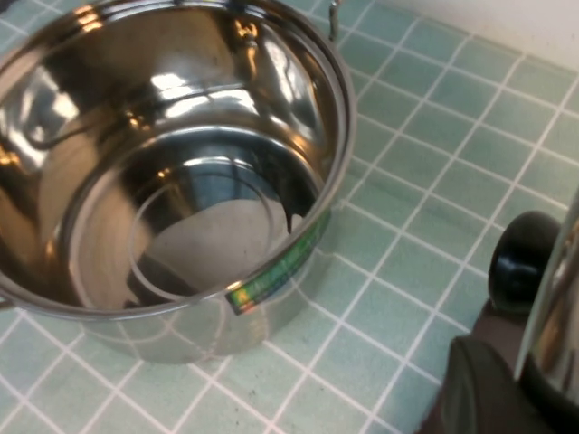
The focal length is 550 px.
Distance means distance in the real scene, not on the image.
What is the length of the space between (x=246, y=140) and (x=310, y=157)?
59 millimetres

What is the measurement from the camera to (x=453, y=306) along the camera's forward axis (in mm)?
368

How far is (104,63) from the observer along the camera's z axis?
0.382 m

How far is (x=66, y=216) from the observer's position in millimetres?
396

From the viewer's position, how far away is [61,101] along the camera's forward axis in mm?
374

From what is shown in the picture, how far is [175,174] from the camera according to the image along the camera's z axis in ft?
1.428

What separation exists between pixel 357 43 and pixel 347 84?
212 mm

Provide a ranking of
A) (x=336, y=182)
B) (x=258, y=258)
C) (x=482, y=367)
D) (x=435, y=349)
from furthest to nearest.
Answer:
(x=258, y=258), (x=435, y=349), (x=336, y=182), (x=482, y=367)

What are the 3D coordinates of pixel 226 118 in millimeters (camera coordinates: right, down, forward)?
(-48, -86, 430)

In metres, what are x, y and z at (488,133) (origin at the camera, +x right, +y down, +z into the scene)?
(0.159, -0.076, 0.436)

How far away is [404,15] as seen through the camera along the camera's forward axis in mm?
508

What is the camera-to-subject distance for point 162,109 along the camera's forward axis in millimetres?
424

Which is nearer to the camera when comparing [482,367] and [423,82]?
[482,367]

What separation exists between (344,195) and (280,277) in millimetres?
144

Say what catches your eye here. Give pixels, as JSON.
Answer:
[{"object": "knob", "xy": [522, 263]}]

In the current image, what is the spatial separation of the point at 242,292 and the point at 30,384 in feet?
0.619

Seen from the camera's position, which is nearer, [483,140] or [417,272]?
[417,272]

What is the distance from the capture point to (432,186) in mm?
416
